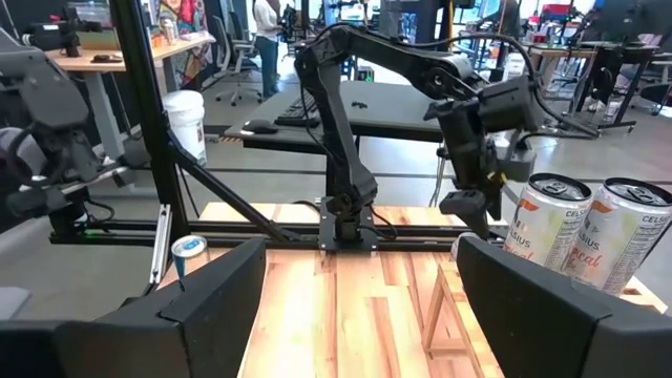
Q: Pixel (x=214, y=86) — depth? Report lengths in centimeters.
A: 512.0
Q: Pixel (x=257, y=146) is how far from the camera? Report lengths in centimeters.
A: 118.7
Q: Which is nearer to the camera, would you say: pixel (x=329, y=134) or pixel (x=432, y=109)?
A: pixel (x=432, y=109)
Q: Tell me which of pixel (x=436, y=255) and pixel (x=160, y=352) is more distant from the lens.
A: pixel (x=436, y=255)
Q: Give me the range from the camera to pixel (x=226, y=225). Report lengths in centimeters.
A: 78.0
